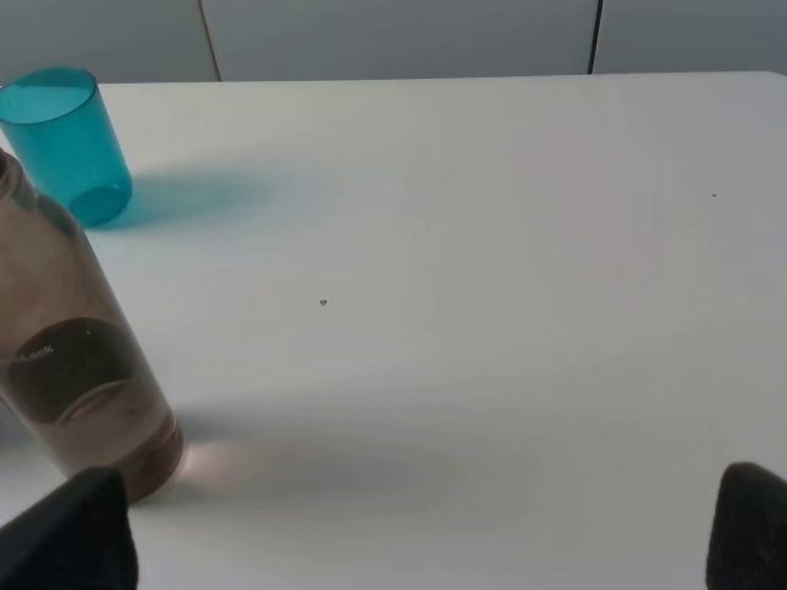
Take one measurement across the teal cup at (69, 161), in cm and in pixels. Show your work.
Physical size ≈ 11.6 cm
Edge pixels: (36, 72), (93, 226)
Apparent size = √((93 - 36)² + (226 - 72)²) = 164 px
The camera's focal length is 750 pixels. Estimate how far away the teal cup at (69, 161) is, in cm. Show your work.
Distance from the camera = focal length · physical size / apparent size = 750 · 11.6 / 164 = 53.0 cm
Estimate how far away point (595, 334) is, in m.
0.456
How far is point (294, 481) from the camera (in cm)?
39.9
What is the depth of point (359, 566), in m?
0.369
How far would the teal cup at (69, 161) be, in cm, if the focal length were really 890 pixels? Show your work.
Distance from the camera = focal length · physical size / apparent size = 890 · 11.6 / 164 = 63.0 cm
